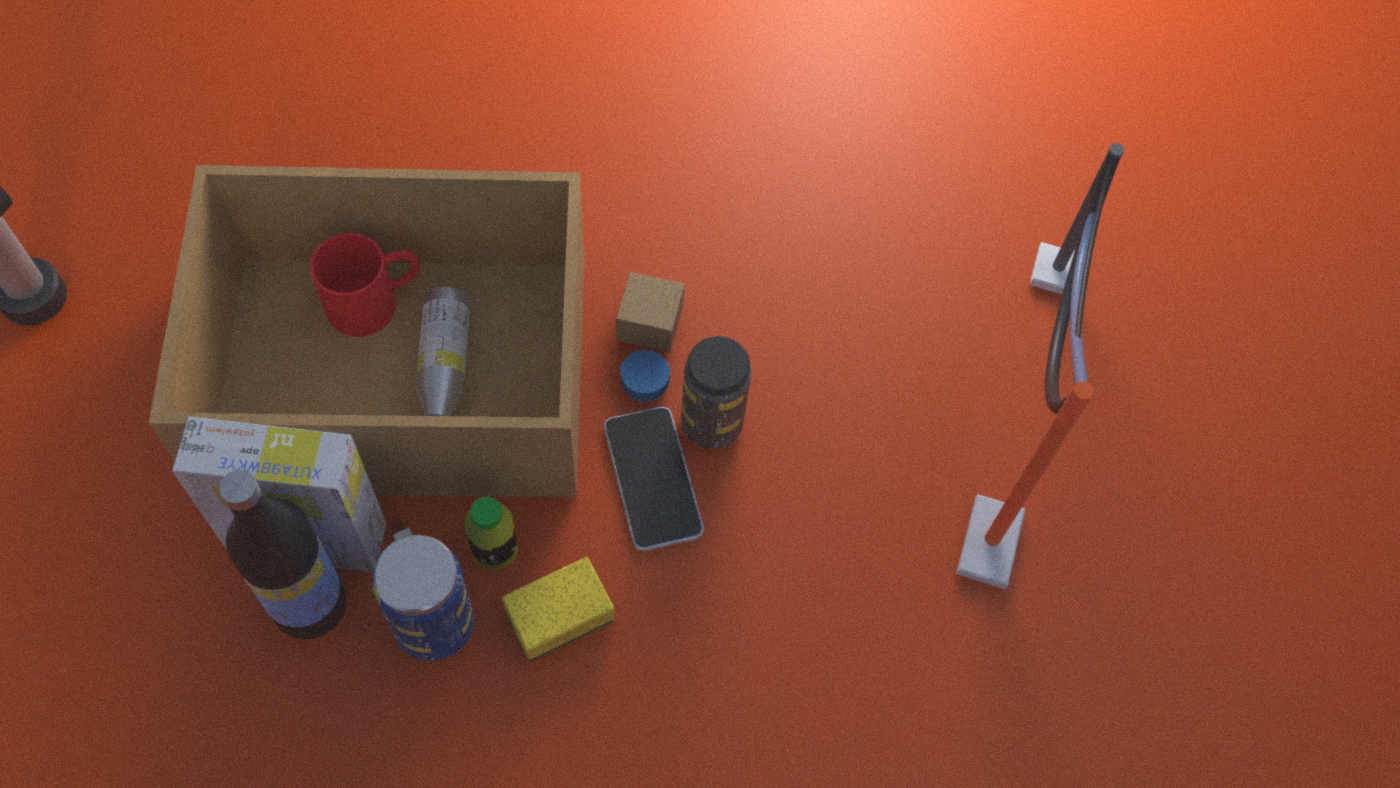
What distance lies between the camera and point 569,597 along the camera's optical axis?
1444 mm

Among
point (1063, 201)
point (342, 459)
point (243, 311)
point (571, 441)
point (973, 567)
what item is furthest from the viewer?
point (1063, 201)

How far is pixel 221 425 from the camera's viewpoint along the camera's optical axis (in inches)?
51.94

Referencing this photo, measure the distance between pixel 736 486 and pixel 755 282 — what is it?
10.19 inches

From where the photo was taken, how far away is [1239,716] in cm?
145.9

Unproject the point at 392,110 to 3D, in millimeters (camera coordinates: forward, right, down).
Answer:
(1758, -376, -346)

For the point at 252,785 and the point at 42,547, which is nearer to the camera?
the point at 252,785

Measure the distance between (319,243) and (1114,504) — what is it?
926 millimetres

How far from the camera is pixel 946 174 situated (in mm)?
1751

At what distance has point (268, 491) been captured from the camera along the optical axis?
1318mm

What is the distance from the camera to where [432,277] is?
165.0 centimetres

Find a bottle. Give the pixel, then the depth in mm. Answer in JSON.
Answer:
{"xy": [442, 350], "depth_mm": 1549}

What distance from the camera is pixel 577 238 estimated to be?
1484mm

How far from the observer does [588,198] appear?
1712mm

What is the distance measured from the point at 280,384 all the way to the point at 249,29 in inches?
20.15

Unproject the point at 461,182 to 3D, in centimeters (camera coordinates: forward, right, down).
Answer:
(151.7, -25.1, -22.3)

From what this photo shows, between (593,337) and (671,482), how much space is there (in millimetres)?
201

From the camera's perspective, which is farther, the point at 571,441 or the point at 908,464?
the point at 908,464
